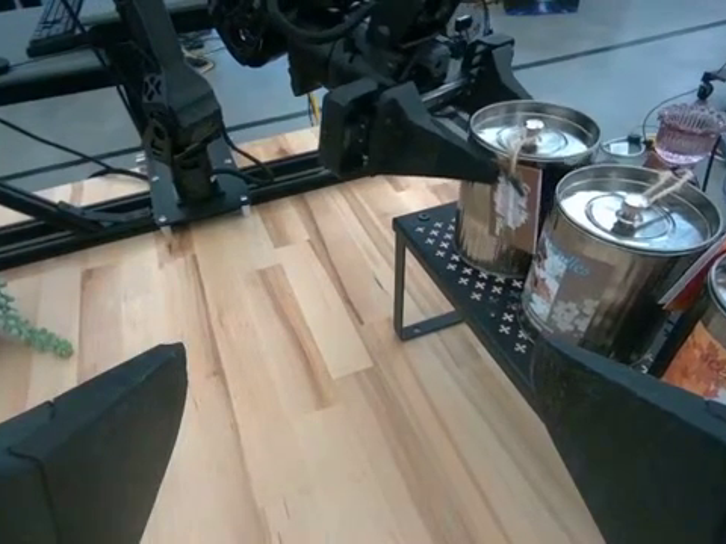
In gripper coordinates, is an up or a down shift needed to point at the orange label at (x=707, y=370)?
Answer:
Shift down.
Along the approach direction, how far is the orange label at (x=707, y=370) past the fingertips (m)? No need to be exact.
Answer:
The orange label at (x=707, y=370): 0.08 m.
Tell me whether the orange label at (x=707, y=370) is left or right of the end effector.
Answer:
From what I can see, right.
